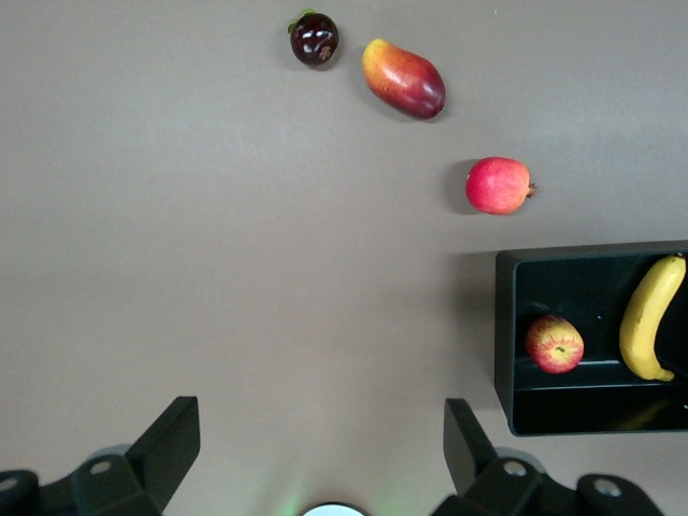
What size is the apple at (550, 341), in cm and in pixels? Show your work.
Physical size ~ 7.9 cm
Opposite edges: (532, 323), (575, 366)
Apparent size = sqrt((575 - 532)**2 + (366 - 323)**2) = 61 px
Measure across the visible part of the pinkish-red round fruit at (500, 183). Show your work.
Physical size ~ 7.1 cm
Opposite edges: (500, 157), (500, 214)
Apparent size = 214 - 157 = 57 px
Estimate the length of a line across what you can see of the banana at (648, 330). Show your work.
Physical size ~ 17.0 cm
Opposite edges: (643, 378), (657, 261)
Apparent size = sqrt((657 - 643)**2 + (378 - 261)**2) = 118 px
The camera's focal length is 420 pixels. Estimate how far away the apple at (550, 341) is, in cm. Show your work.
Distance = focal length * physical size / apparent size = 420 * 7.9 / 61 = 54.4 cm
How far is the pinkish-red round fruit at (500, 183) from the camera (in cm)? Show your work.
Distance = focal length * physical size / apparent size = 420 * 7.1 / 57 = 52.3 cm
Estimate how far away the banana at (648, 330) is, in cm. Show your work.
Distance = focal length * physical size / apparent size = 420 * 17.0 / 118 = 60.5 cm
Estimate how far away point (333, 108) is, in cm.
56.9
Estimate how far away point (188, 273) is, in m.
0.630
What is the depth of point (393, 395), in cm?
65.5
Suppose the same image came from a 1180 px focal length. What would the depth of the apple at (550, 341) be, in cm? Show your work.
Distance = focal length * physical size / apparent size = 1180 * 7.9 / 61 = 152.8 cm
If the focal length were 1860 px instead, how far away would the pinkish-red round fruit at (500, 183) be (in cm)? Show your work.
Distance = focal length * physical size / apparent size = 1860 * 7.1 / 57 = 231.7 cm
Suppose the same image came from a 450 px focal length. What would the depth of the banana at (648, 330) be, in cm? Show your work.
Distance = focal length * physical size / apparent size = 450 * 17.0 / 118 = 64.8 cm
